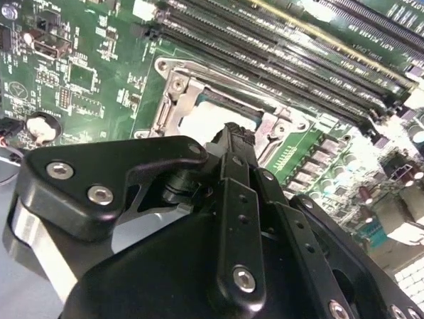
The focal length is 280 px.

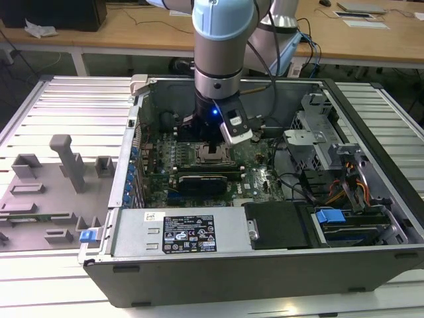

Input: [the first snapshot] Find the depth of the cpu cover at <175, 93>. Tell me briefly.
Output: About 17.1 cm.
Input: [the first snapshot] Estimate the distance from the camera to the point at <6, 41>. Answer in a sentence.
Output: It's 16.4 cm away.
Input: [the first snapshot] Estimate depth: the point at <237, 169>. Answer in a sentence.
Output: Its depth is about 11.4 cm.
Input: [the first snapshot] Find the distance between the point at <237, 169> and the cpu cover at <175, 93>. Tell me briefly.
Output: Close to 7.9 cm.
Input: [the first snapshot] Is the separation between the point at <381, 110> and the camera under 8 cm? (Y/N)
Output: N
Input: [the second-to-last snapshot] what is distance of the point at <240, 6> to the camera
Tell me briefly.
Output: About 13.9 cm from the camera.
